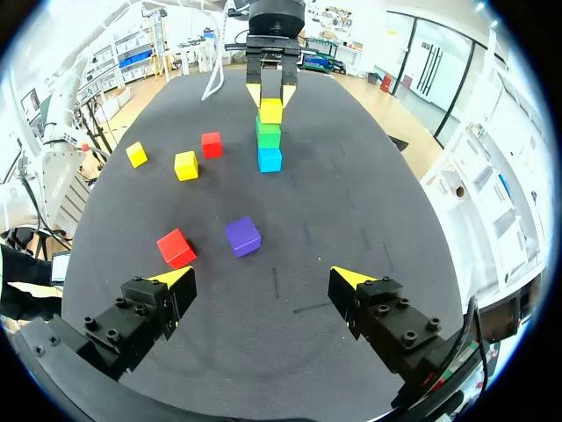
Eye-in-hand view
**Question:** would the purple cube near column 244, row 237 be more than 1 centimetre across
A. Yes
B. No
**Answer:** A.

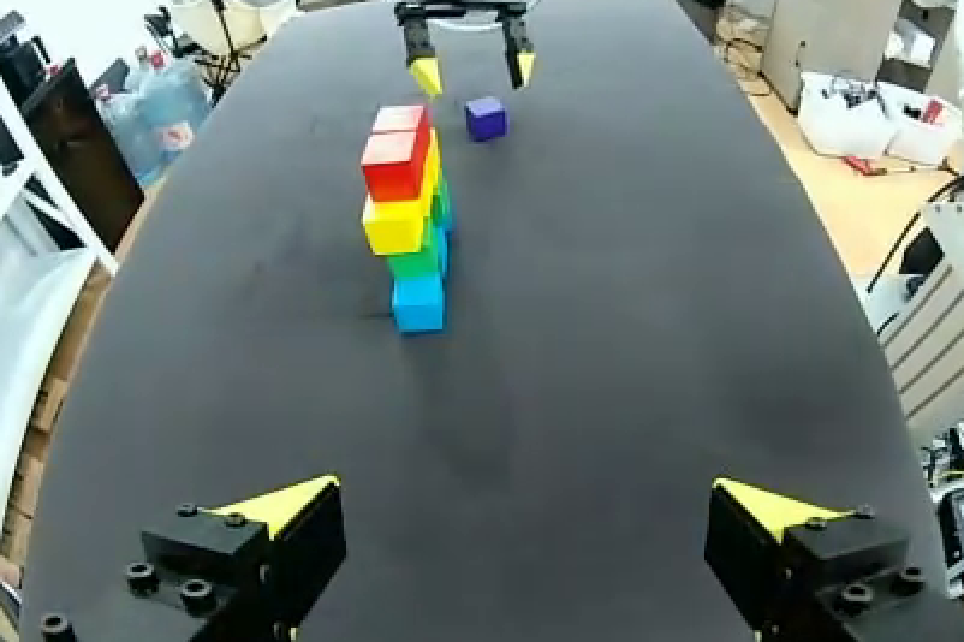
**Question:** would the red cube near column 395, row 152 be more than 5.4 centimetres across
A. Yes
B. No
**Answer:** B.

